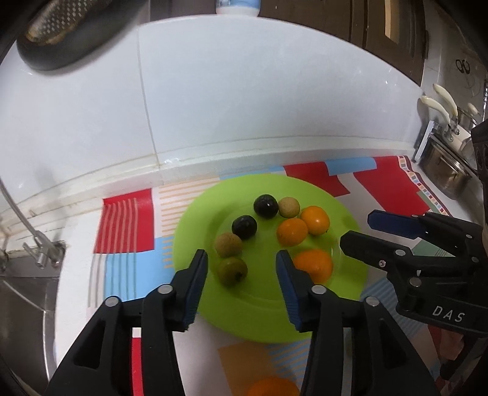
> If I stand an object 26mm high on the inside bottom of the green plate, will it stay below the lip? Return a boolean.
false
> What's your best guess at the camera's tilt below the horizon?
about 43 deg
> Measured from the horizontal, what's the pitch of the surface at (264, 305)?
about 23 deg
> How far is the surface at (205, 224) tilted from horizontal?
about 17 deg
